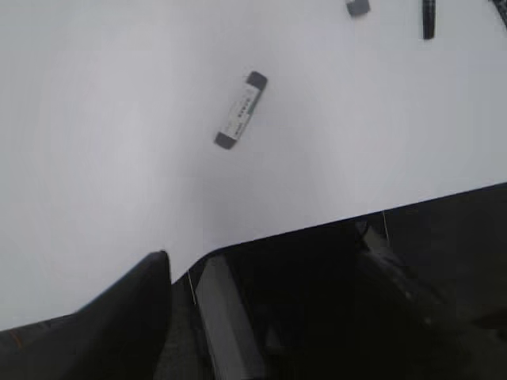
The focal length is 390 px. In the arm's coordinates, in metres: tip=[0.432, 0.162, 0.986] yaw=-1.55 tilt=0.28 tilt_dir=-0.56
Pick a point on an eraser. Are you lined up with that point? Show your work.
Eraser: at (243, 107)
Where the gripper would land: (219, 183)
Gap right in the image ≈ 0.019 m
Gap up in the image ≈ 0.064 m
Image right, in the arm's axes = (cos(yaw), sin(yaw)) = (cos(-1.55), sin(-1.55)) = (0.021, -1.000)
Image up, in the arm's axes = (-sin(yaw), cos(yaw)) = (1.000, 0.021)
Move = gap right * image right + gap up * image up = 0.019 * (0.021, -1.000) + 0.064 * (1.000, 0.021) = (0.064, -0.018) m
Goal = tip + move = (0.432, 0.162) + (0.064, -0.018) = (0.496, 0.144) m
Length of the move = sqrt(0.064^2 + (-0.018)^2) = 0.066 m
Lined up (within 0.02 m)? 0.066 >= 0.02, so no
